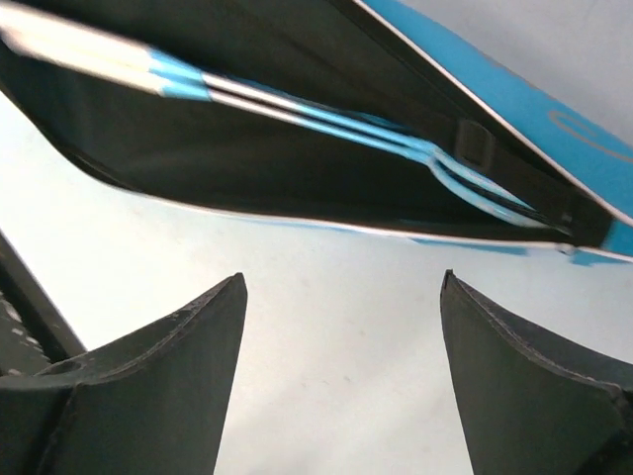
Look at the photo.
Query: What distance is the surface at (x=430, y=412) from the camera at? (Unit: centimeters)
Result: 40.9 centimeters
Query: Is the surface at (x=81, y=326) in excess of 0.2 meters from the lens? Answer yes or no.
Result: Yes
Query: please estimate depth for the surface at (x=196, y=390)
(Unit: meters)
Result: 0.102 meters
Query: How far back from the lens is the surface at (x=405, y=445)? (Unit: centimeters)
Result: 40.6 centimeters
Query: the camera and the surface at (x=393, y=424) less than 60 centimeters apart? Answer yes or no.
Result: Yes
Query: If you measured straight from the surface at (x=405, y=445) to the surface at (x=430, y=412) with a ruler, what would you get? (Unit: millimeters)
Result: 41 millimeters
